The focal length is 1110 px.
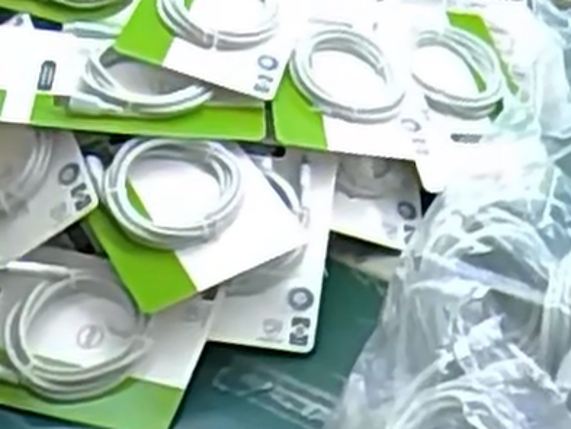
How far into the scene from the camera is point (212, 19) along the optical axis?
708 mm

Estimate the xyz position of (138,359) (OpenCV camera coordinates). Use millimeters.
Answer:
(-79, 78, 595)

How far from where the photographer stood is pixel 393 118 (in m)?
0.703

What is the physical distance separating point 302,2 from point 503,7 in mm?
330

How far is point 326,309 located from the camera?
0.661 metres

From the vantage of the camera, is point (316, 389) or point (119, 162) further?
point (119, 162)

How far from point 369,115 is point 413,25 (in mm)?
146

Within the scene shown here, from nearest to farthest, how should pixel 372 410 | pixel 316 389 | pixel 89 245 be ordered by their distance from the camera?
pixel 372 410 < pixel 316 389 < pixel 89 245

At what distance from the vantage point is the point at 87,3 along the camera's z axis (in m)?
0.746

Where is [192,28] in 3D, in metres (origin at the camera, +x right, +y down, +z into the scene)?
(-0.057, -0.115, 0.685)

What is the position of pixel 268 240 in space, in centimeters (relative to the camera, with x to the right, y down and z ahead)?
(-1.0, 1.5, 62.2)

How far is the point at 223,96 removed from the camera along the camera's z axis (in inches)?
26.75

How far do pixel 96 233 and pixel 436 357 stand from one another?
0.723ft

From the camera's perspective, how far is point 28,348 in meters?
0.613

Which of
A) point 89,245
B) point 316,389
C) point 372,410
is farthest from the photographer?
point 89,245

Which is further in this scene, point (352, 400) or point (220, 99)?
point (220, 99)

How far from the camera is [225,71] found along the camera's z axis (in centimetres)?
68.5

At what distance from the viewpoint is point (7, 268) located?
2.055 feet

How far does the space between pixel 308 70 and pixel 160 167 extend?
0.401 ft

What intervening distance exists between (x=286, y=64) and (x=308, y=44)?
2.9 cm

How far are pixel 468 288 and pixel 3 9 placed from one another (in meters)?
0.398

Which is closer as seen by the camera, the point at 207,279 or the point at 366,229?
the point at 207,279

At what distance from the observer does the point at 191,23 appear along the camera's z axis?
69.2 cm
